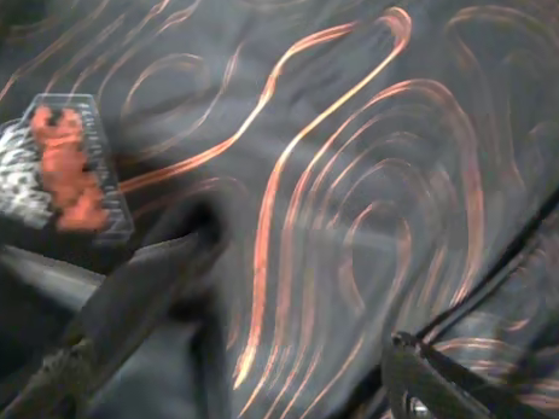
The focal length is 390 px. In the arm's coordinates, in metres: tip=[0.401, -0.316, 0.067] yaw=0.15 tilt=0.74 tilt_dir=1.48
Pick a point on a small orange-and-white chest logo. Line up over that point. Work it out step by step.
Small orange-and-white chest logo: pixel (48, 167)
Spot straight below the gripper: (200, 338)
Error right in the image ≈ -0.067 m
Error up in the image ≈ 0.069 m
Image right, in the arm's axes = (cos(yaw), sin(yaw)) = (cos(0.15), sin(0.15)) = (0.989, 0.149)
Image up, in the arm's axes = (-sin(yaw), cos(yaw)) = (-0.149, 0.989)
Move = error right × image right + error up × image up = -0.067 × (0.989, 0.149) + 0.069 × (-0.149, 0.989) = (-0.077, 0.058) m
Target = tip + move = (0.401, -0.316) + (-0.077, 0.058) = (0.324, -0.258) m
Length of the move = √((-0.077)² + 0.058²) = 0.096 m
Lined up before moving (within 0.02 m)? 0.096 ≥ 0.02, so no
